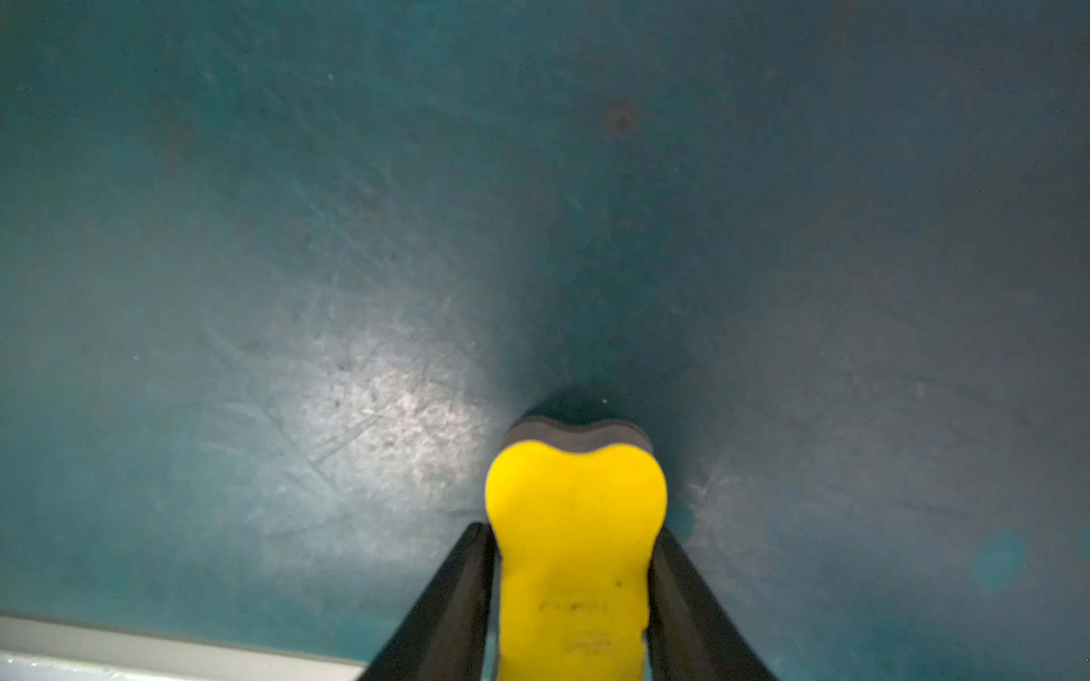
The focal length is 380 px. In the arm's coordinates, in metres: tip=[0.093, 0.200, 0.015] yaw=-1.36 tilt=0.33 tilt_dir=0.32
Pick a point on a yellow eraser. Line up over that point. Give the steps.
Yellow eraser: at (575, 484)
Spot straight below the gripper: (570, 555)
Error right in the image ≈ 0.000 m
Error up in the image ≈ 0.025 m
Image right, in the arm's axes = (cos(yaw), sin(yaw)) = (cos(-1.36), sin(-1.36)) = (0.209, -0.978)
Image up, in the arm's axes = (-sin(yaw), cos(yaw)) = (0.978, 0.209)
Move = error right × image right + error up × image up = 0.000 × (0.209, -0.978) + 0.025 × (0.978, 0.209) = (0.024, 0.005) m
New position = tip + move = (0.093, 0.200) + (0.024, 0.005) = (0.117, 0.205) m
Length of the move = √(0.024² + 0.005²) = 0.025 m
Already lined up (within 0.02 m)? 0.025 ≥ 0.02, so no
